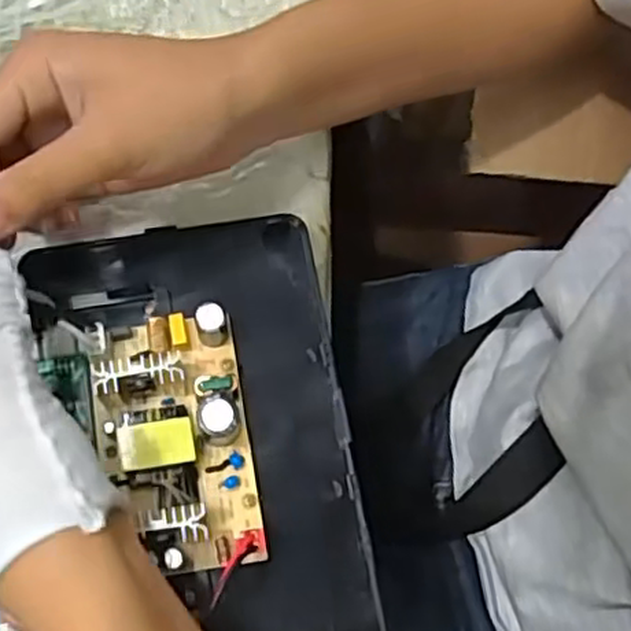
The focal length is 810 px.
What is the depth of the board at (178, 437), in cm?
31.7
